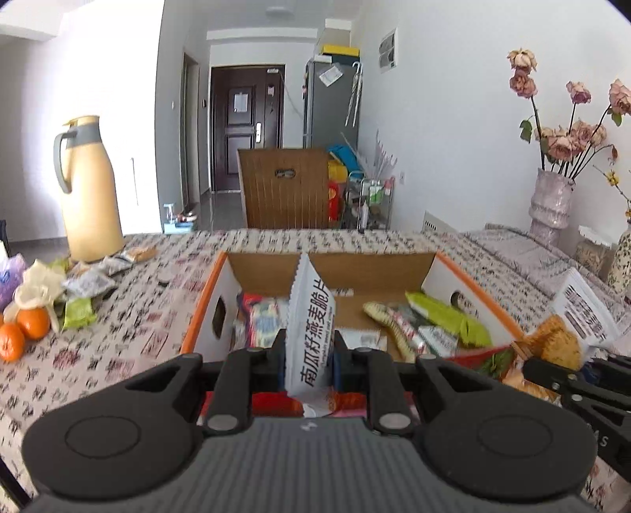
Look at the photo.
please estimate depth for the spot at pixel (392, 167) About 204.4 cm.
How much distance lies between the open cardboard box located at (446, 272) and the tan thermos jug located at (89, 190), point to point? About 65.5 cm.
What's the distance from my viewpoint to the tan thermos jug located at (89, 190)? About 44.9 cm.
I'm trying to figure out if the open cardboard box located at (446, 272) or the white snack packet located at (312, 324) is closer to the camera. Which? The white snack packet.
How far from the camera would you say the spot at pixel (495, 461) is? About 3.9 cm.
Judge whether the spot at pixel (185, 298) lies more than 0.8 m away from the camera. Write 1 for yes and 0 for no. 0
